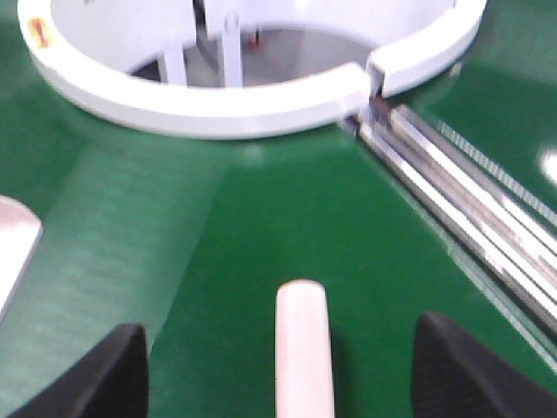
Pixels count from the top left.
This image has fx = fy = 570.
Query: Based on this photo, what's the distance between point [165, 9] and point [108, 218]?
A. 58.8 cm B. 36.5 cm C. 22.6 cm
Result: A
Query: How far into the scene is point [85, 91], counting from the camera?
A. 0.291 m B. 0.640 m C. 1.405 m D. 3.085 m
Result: B
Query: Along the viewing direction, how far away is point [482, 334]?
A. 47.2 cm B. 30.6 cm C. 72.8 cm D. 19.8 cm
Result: A
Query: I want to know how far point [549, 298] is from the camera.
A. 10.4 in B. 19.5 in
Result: B
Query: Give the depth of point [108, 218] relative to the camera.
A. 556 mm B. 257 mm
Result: A
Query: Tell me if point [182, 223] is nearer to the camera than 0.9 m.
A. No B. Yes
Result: B
